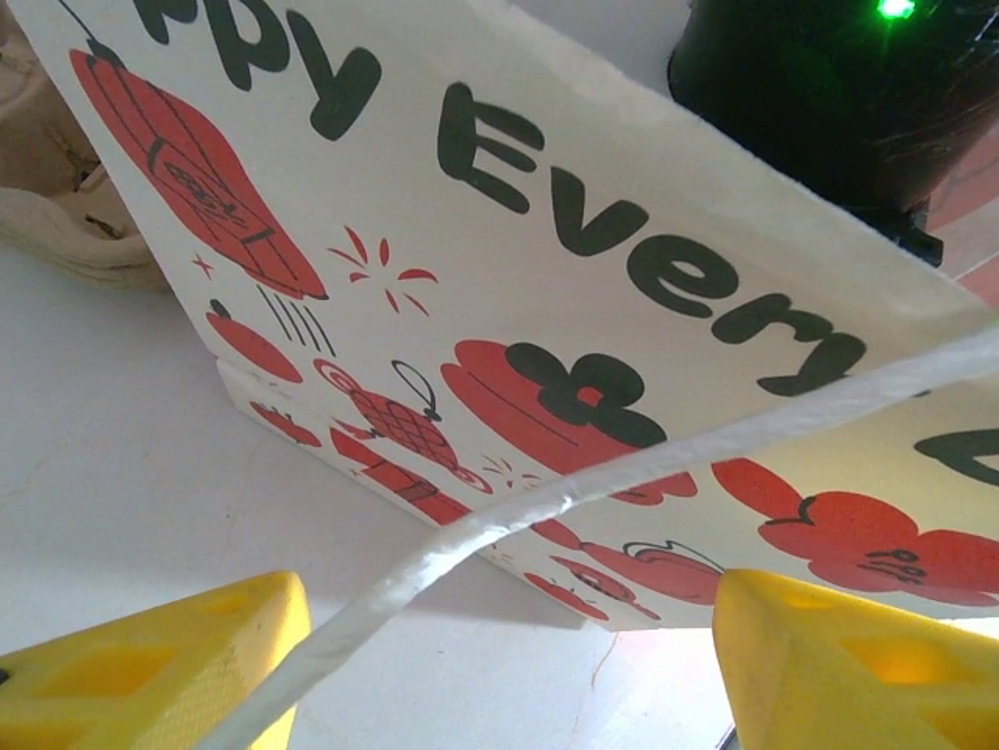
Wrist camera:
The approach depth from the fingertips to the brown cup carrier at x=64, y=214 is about 7.0 in.
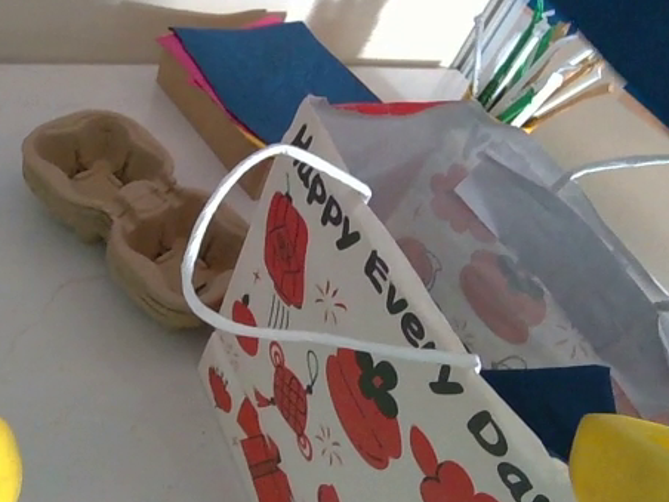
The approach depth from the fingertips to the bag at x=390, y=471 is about 4.3 in.
